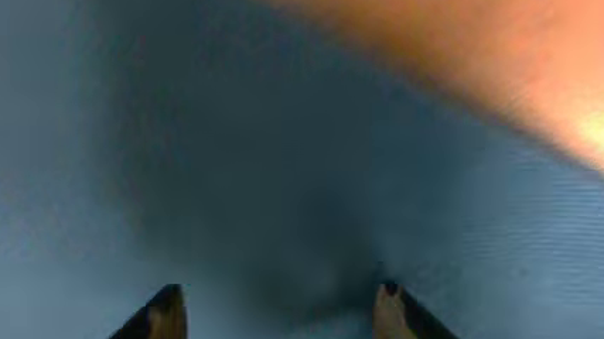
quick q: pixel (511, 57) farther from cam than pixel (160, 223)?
no

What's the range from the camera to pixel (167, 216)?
Approximately 114 mm.

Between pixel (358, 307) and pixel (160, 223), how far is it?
Roughly 52 mm in a straight line.

